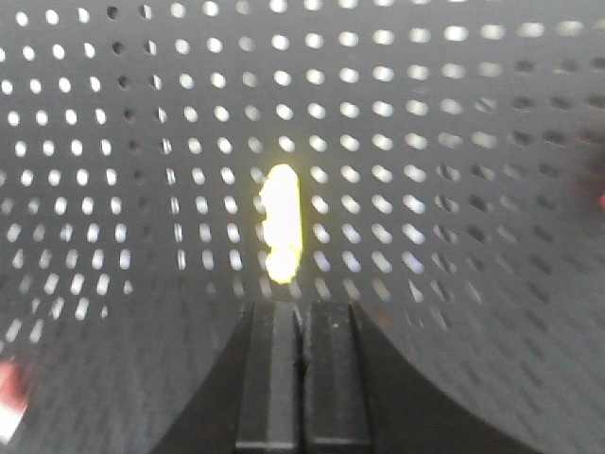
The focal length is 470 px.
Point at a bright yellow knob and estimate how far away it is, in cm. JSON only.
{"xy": [281, 221], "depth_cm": 22.3}
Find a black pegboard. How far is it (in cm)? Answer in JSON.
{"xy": [453, 142], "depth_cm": 22.1}
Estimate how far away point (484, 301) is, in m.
0.241
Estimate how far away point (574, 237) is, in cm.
22.7
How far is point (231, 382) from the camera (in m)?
0.079
